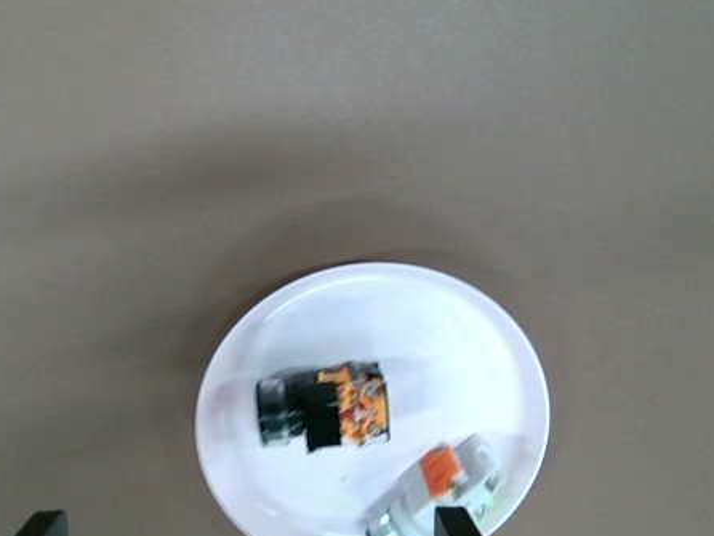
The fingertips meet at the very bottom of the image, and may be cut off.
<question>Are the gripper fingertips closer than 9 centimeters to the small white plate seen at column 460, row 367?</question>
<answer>no</answer>
